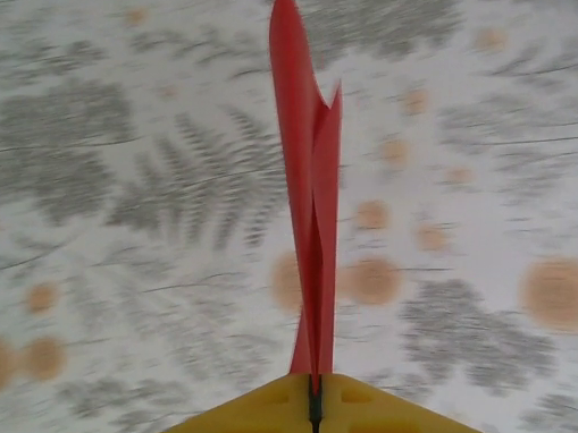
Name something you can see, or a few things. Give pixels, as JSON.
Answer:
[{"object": "folded red paper", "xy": [309, 187]}]

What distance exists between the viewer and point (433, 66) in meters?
0.28

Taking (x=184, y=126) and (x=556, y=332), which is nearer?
(x=556, y=332)

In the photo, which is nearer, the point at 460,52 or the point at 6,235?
the point at 460,52

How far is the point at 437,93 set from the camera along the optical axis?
0.910 feet

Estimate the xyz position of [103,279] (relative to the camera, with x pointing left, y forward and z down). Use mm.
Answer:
(120, 290, 41)

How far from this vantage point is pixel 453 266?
25.5cm

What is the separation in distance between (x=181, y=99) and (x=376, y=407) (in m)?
0.27

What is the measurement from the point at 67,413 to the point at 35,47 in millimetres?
259

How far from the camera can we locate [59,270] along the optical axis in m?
0.30

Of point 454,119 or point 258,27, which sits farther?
point 258,27

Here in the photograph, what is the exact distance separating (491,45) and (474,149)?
2.74 inches

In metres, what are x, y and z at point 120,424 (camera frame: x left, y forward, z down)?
(0.103, 0.270, 0.128)

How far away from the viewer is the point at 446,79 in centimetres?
27.8

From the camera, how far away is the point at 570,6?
10.80 inches

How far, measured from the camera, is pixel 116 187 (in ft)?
0.99

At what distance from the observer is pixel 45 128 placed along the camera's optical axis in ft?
1.05

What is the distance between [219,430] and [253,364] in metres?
0.20
